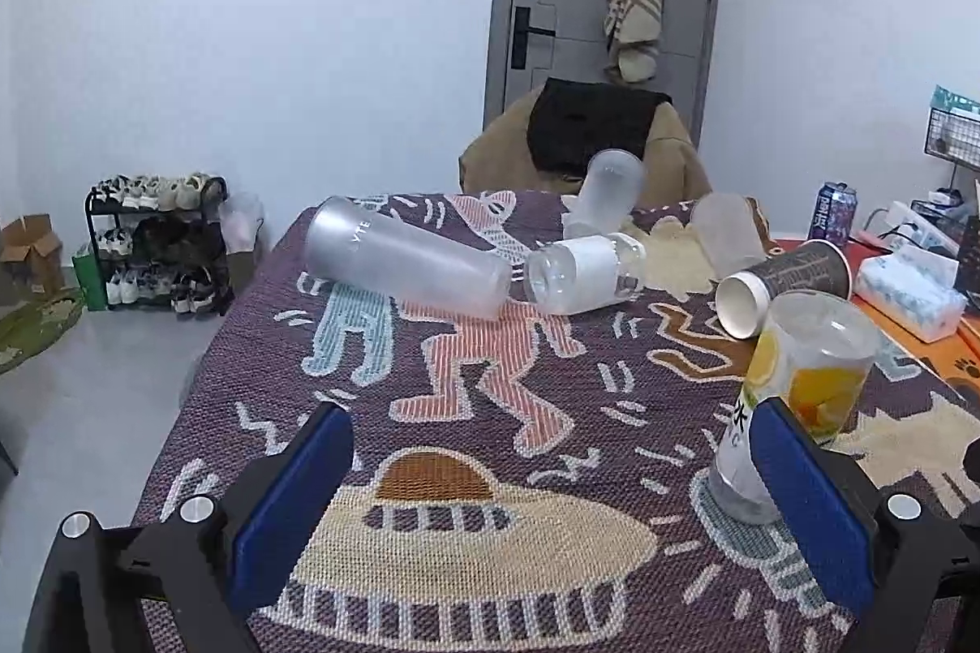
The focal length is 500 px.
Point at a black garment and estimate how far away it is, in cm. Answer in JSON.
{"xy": [591, 135], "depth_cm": 113.9}
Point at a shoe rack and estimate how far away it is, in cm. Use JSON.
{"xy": [152, 241], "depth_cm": 148.5}
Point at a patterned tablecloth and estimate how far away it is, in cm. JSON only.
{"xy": [469, 557], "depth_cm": 22.2}
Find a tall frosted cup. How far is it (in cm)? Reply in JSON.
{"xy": [404, 261], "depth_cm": 43.6}
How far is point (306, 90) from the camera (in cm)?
162.0
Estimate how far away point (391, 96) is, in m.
1.712
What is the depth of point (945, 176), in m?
0.859
